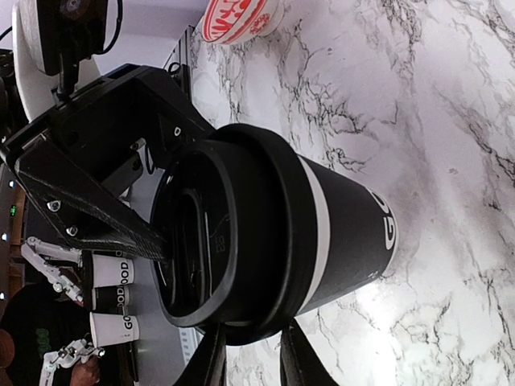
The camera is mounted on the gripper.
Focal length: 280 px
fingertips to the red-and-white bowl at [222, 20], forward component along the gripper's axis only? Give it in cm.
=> 29.7cm
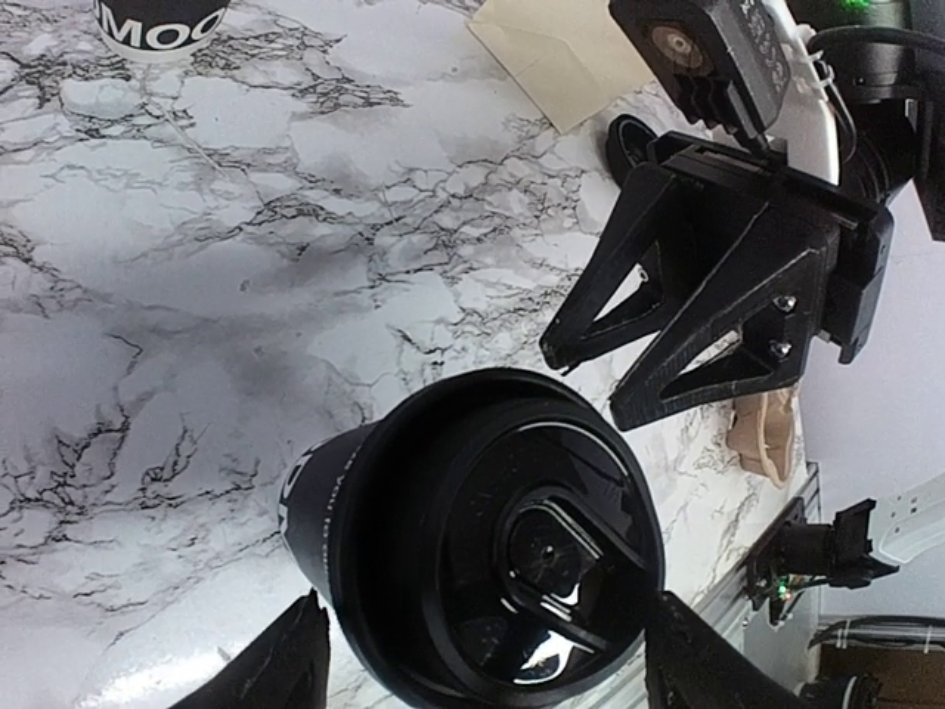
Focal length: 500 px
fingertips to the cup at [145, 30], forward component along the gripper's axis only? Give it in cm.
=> 12.5cm
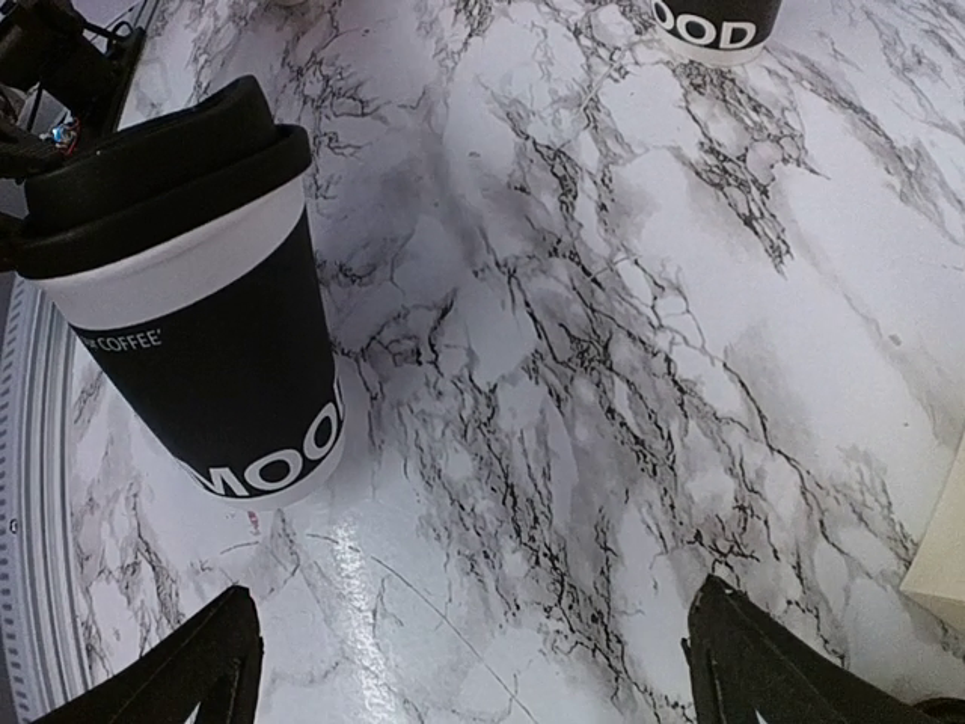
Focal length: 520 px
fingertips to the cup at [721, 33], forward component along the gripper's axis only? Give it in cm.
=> 17.4cm
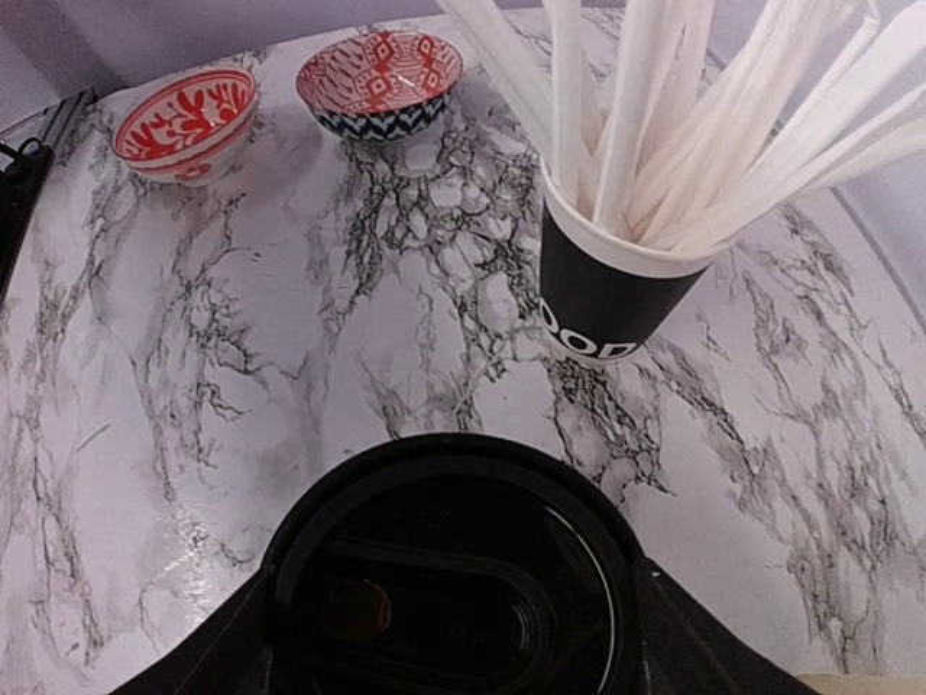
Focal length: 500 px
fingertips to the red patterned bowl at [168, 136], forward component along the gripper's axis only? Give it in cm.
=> 31.1cm
